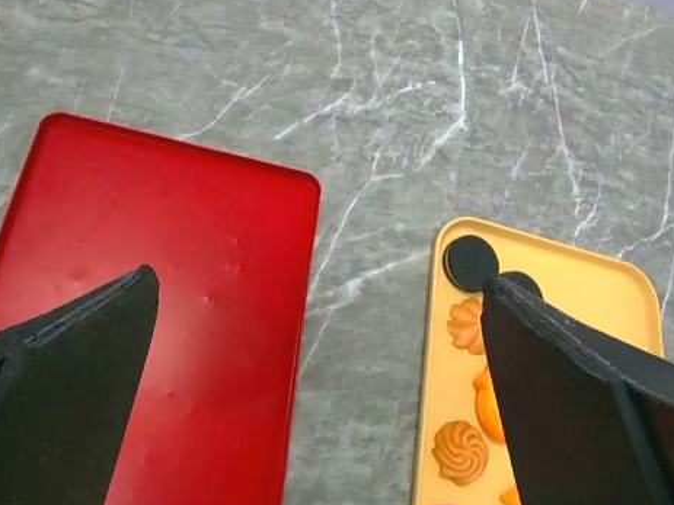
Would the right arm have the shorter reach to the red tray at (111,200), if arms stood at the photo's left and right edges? No
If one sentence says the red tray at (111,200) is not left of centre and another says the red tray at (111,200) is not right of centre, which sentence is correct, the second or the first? The second
